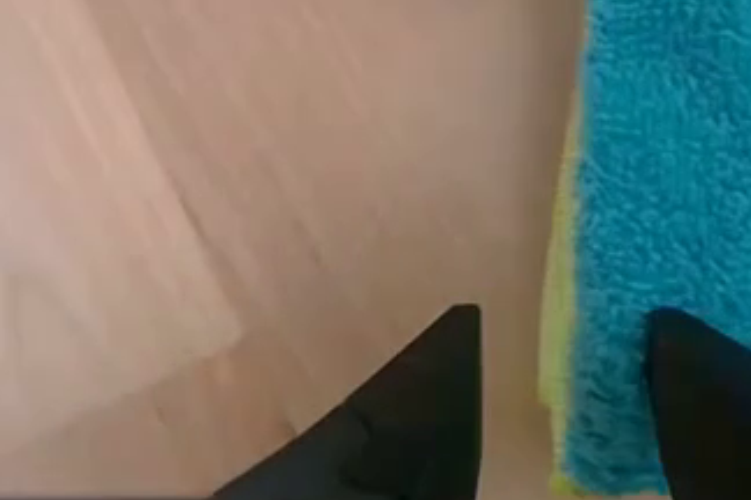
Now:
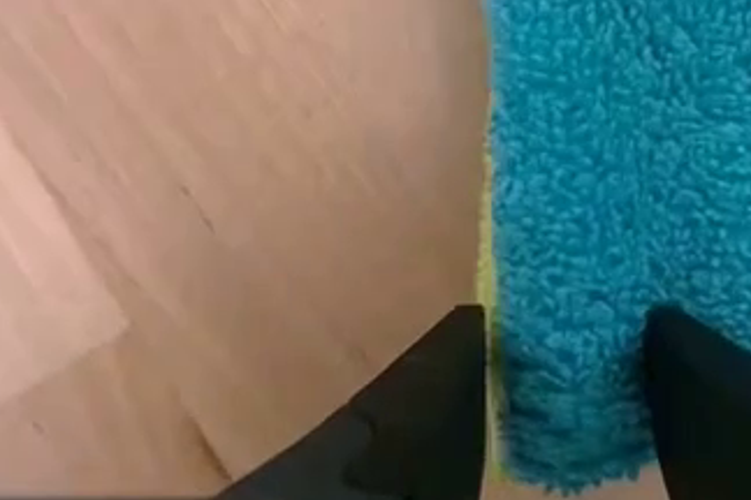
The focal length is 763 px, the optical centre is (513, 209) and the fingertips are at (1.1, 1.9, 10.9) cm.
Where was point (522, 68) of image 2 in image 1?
[607, 124]
